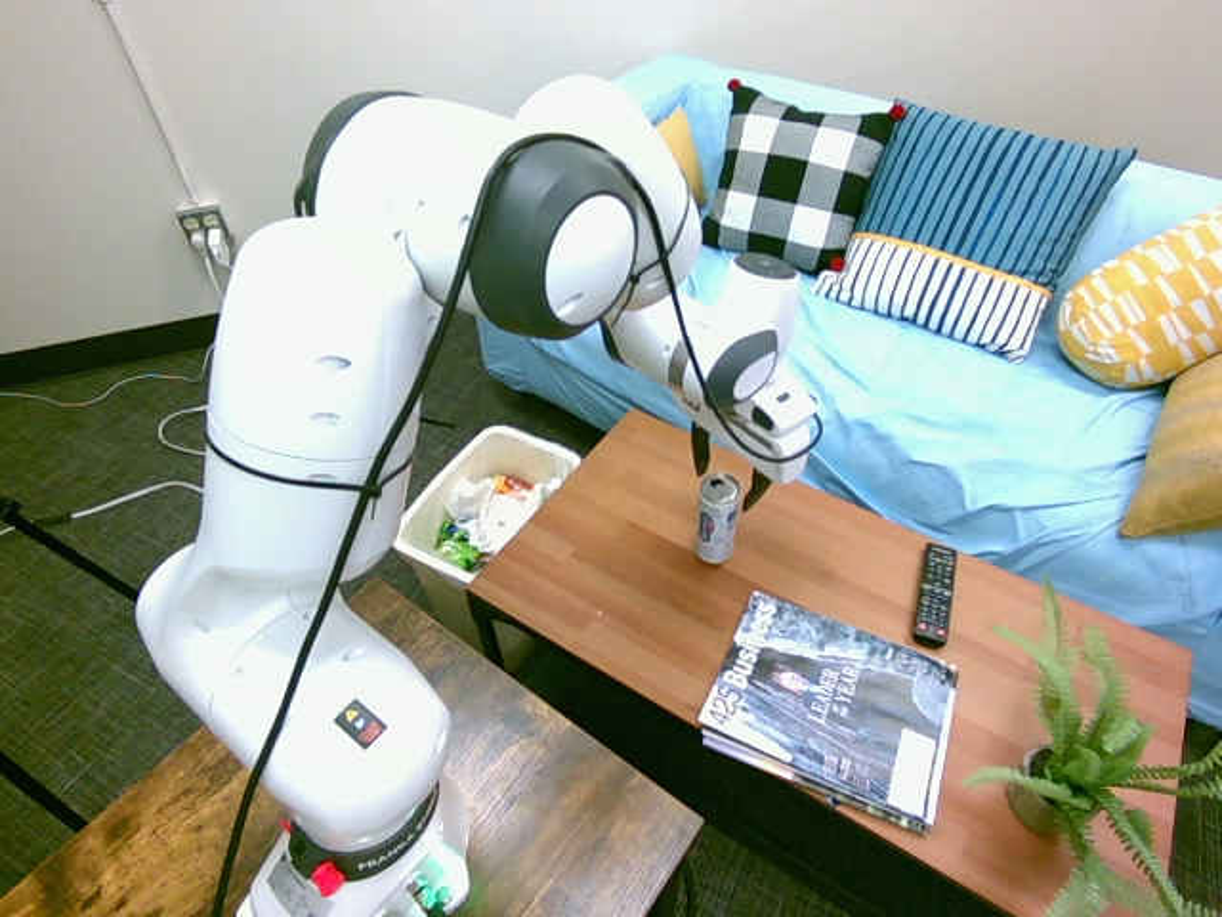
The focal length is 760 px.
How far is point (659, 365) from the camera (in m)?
0.79
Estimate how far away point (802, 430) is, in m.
0.88
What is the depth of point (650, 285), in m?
0.57
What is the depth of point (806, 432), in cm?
88.0
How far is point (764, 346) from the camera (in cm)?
76.7
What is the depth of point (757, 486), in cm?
95.9
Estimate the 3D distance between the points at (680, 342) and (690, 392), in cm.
5.2
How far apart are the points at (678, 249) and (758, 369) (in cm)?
25.6
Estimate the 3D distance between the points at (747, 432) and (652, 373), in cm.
17.4
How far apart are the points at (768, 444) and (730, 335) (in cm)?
19.2
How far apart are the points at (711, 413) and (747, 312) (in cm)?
21.3
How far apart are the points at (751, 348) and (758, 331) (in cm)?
2.6
